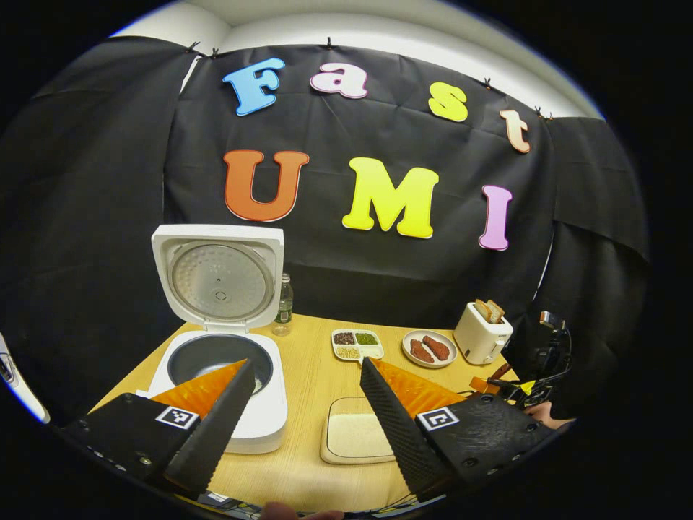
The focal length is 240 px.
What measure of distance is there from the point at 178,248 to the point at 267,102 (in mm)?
726

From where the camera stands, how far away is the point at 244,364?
125mm

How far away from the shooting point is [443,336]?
0.677 m

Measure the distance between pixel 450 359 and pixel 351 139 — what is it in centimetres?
86.5

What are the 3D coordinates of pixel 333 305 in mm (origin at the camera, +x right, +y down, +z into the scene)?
(-46, 198, 858)

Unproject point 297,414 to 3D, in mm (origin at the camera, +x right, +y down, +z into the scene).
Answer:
(-87, 356, 359)

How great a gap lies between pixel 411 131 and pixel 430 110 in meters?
0.158

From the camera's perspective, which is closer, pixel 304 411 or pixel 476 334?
pixel 304 411

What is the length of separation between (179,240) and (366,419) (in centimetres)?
49.6

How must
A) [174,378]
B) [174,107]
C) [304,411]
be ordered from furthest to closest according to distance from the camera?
[174,107], [304,411], [174,378]

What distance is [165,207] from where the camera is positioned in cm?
68.1

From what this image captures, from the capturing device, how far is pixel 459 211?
0.785m

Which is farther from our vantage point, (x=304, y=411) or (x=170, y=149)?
(x=170, y=149)

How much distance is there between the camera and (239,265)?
1.119 ft

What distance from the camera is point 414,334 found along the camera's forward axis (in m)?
0.705

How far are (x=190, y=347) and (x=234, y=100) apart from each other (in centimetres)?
93.9

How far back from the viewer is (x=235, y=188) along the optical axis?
71.3cm

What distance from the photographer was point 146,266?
0.609m

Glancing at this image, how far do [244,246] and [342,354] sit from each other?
16.73 inches

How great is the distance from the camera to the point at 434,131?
27.90 inches

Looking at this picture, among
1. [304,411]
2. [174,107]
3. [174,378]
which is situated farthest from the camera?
[174,107]

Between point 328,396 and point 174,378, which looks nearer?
point 174,378

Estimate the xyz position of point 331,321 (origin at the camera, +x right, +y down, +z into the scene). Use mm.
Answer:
(-47, 240, 762)
